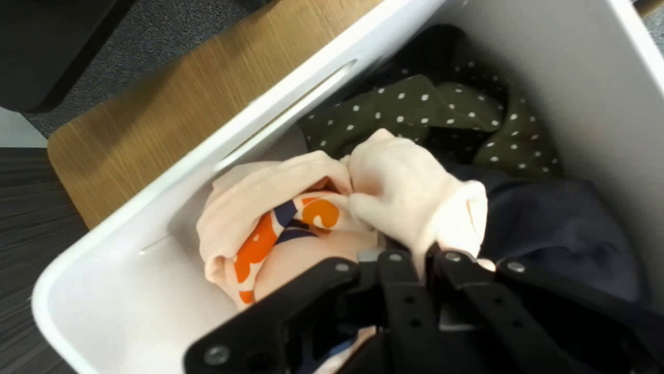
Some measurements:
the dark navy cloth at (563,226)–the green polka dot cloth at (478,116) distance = 8.3 centimeters
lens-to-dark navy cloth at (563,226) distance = 22.4 centimeters
